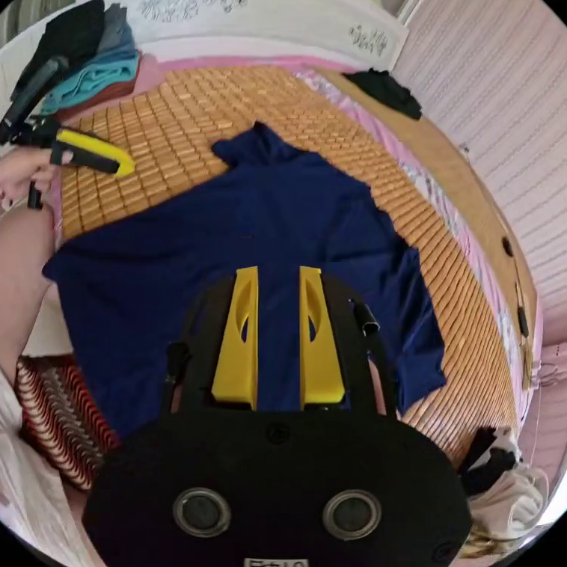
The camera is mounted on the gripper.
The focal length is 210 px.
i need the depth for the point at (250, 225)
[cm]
36.4
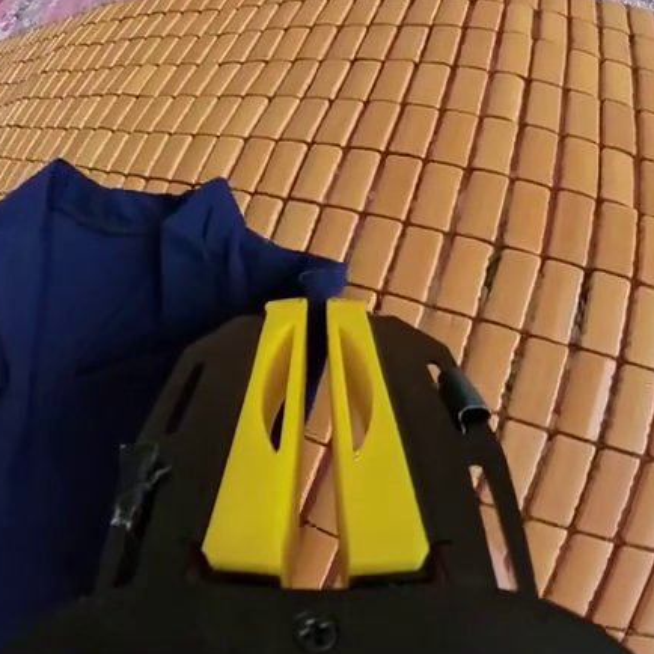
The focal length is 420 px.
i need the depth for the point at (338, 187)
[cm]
26.4
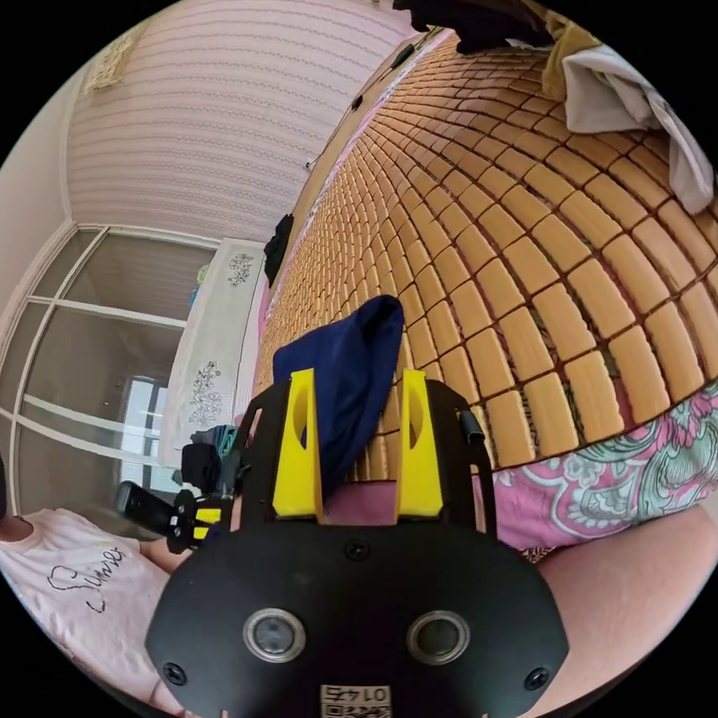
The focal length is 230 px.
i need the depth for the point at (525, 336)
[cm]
11.8
